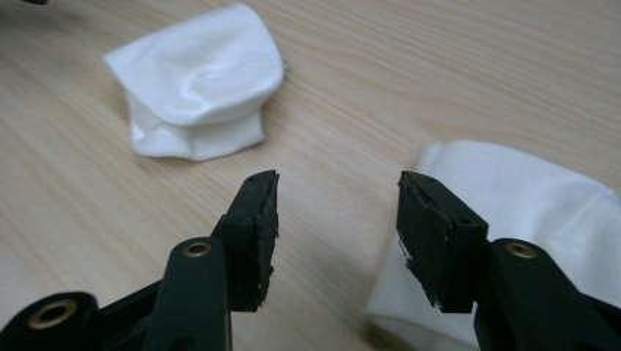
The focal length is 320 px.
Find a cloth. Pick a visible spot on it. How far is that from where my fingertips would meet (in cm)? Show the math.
Where the fingertips would meet: at (335, 193), depth ≈ 11.2 cm
Cloth: at (199, 72), depth ≈ 16.4 cm
Forward = object depth - fingertip depth = 16.4 - 11.2 = 5.2 cm
Right of the fingertips ≈ -6.6 cm
Down from the fingertips ≈ -6.0 cm
Straight-line distance = √(forward² + right² + down²) = √(5.2² + (-6.6)² + (-6.0)²) = 10.3 cm
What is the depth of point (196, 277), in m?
0.060
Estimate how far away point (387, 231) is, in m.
0.138
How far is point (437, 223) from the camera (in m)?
0.074
